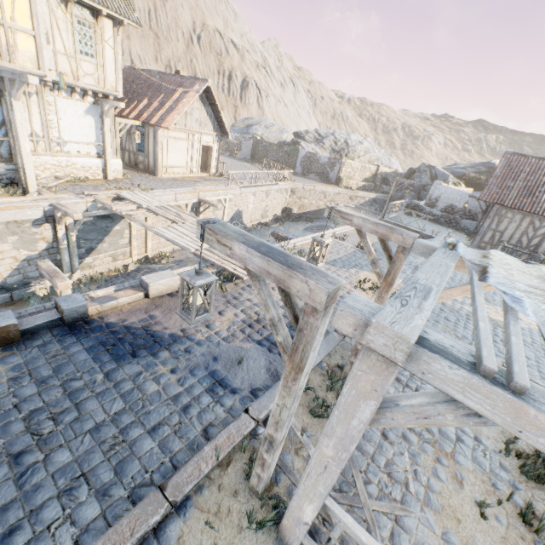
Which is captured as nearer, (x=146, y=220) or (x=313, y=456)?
(x=313, y=456)

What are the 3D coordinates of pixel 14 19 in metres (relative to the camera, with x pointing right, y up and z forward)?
(-7.03, 6.91, 7.44)

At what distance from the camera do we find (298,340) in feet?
7.51

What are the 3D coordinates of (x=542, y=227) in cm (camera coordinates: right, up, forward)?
(1559, 259, 1576)

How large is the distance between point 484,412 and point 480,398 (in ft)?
0.28

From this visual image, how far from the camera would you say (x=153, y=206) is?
11.3m

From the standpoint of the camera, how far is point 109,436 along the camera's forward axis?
11.7 feet

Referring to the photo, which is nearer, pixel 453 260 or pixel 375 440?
pixel 453 260

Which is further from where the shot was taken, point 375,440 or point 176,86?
point 176,86

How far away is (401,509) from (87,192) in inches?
543

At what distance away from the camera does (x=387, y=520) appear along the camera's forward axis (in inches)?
132

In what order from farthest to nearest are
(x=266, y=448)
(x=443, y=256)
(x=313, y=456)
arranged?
(x=443, y=256) > (x=266, y=448) > (x=313, y=456)

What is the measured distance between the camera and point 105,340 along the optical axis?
4.95m

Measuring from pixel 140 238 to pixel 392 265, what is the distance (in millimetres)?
12905

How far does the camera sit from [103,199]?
11125 mm

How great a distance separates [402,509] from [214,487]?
7.92 feet

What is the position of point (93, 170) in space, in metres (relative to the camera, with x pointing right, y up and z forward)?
(-9.18, 5.21, 13.95)

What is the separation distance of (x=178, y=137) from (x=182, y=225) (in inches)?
422

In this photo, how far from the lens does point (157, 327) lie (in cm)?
551

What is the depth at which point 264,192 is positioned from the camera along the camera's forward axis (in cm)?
2300

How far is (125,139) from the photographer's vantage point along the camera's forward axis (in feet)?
58.5

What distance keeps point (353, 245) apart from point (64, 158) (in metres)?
14.2

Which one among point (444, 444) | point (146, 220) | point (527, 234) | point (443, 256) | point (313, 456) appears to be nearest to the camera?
point (313, 456)
